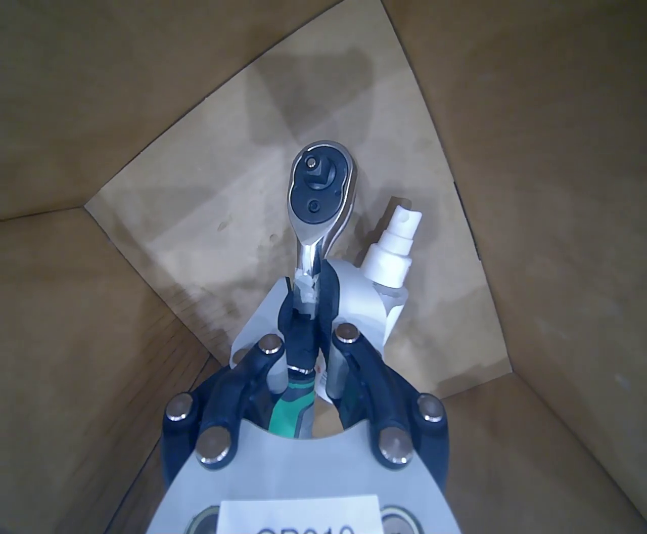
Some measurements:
* **the spot at pixel (x=533, y=405) observed depth:** 0.173 m
* **the spot at pixel (x=93, y=100) or the spot at pixel (x=181, y=147) in front:** the spot at pixel (x=93, y=100)
* **depth of the spot at pixel (x=185, y=325):** 0.192 m
* **d(the spot at pixel (x=132, y=387), the spot at pixel (x=394, y=76)):** 0.229 m
* **direct distance the spot at pixel (x=533, y=405)–the spot at pixel (x=268, y=45):** 0.292 m
* **the spot at pixel (x=132, y=387) or the spot at pixel (x=268, y=45) farther away:** the spot at pixel (x=132, y=387)
* **straight-line distance the spot at pixel (x=181, y=147) to the spot at pixel (x=93, y=100):** 0.059 m
